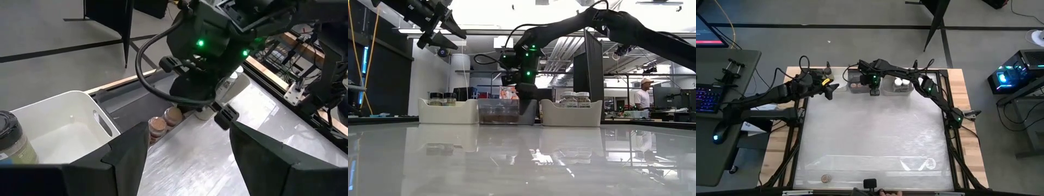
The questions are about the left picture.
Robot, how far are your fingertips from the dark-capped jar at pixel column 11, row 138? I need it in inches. ~8.6 inches.
